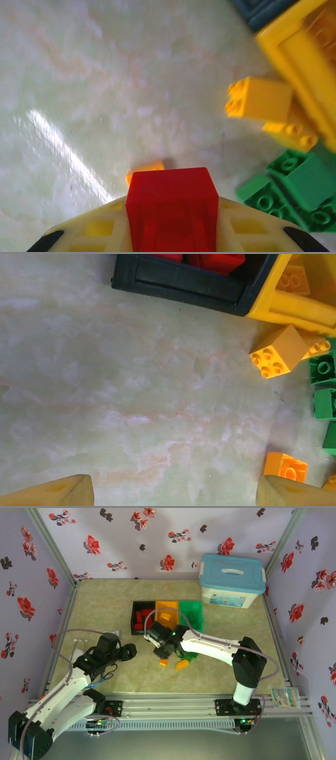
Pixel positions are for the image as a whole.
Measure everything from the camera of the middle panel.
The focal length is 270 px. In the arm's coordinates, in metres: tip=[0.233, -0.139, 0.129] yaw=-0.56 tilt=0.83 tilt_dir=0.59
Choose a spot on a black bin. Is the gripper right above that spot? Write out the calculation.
Black bin: at (178, 285)
Spot straight below the gripper: (111, 459)
Gap right in the image ≈ 0.036 m
Gap up in the image ≈ 0.133 m
Image right, in the arm's axes = (cos(yaw), sin(yaw)) = (cos(-0.56), sin(-0.56)) = (0.847, -0.531)
Image up, in the arm's axes = (-sin(yaw), cos(yaw)) = (0.531, 0.847)
Move = gap right × image right + gap up × image up = 0.036 × (0.847, -0.531) + 0.133 × (0.531, 0.847) = (0.101, 0.094) m
New position = tip + move = (0.233, -0.139) + (0.101, 0.094) = (0.334, -0.045) m
Length of the move = √(0.101² + 0.094²) = 0.138 m
Lined up (within 0.02 m)? 0.138 ≥ 0.02, so no
